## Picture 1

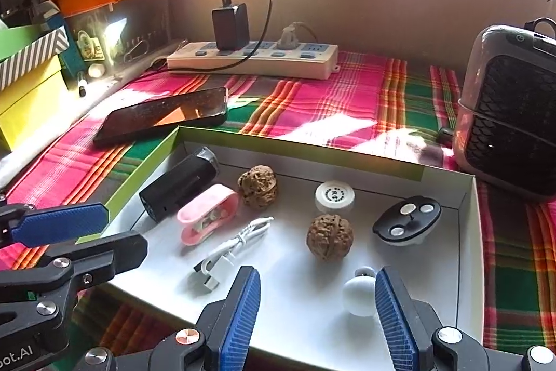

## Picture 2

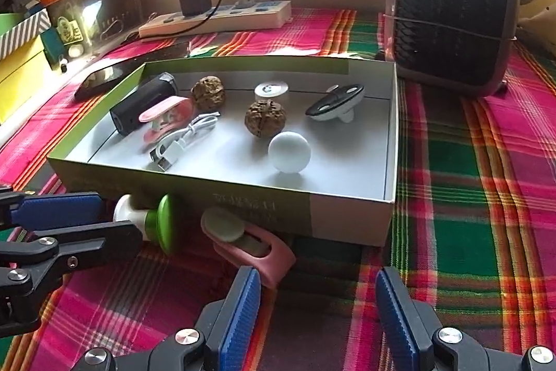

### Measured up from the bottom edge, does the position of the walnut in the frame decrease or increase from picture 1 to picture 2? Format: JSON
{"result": "increase"}

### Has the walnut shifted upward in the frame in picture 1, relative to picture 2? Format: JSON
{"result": "no"}

